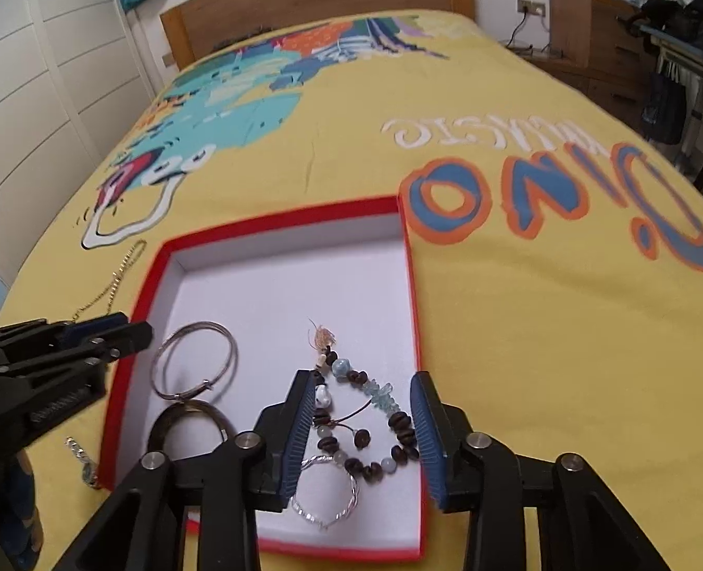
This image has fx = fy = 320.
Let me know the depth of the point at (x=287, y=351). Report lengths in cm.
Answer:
19.9
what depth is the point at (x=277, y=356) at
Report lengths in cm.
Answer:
19.8
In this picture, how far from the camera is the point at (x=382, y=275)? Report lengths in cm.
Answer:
21.5
